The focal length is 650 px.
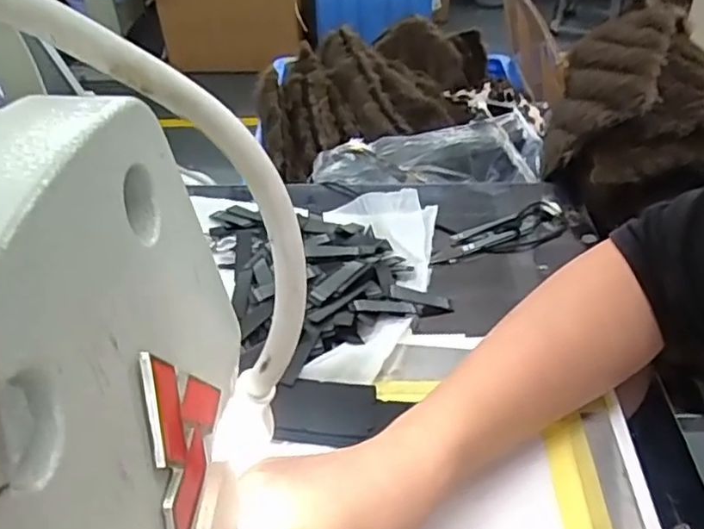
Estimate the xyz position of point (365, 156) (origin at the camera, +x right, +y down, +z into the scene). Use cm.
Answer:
(1.3, -10.1, 60.6)

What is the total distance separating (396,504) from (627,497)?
0.539 m

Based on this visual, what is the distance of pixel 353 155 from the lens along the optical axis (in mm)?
606

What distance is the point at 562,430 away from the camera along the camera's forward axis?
1.177 feet

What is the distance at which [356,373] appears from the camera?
1.272 feet

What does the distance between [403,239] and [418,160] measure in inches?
6.85

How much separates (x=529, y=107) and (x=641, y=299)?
346 millimetres

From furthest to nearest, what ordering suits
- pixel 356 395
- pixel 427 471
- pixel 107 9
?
1. pixel 107 9
2. pixel 356 395
3. pixel 427 471

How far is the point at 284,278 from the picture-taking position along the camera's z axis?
0.554 feet

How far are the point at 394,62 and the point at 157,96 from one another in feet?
2.367

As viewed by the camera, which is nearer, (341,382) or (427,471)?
(427,471)

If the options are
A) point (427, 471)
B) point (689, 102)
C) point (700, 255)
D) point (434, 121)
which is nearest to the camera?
point (427, 471)

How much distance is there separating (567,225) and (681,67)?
0.589 feet

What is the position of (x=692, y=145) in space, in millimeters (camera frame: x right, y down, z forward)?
(275, -96, 511)

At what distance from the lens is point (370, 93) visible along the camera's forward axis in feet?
2.535

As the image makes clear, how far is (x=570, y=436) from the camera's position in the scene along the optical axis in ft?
1.165

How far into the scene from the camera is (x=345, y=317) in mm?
412

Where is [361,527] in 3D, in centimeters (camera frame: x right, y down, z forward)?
(0.4, 10.9, 26.5)

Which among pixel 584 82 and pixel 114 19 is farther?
pixel 114 19

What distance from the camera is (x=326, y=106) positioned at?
0.785 metres

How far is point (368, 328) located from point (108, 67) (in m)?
0.297

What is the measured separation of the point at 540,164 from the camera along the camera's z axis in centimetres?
62.9

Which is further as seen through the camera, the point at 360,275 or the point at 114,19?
the point at 114,19
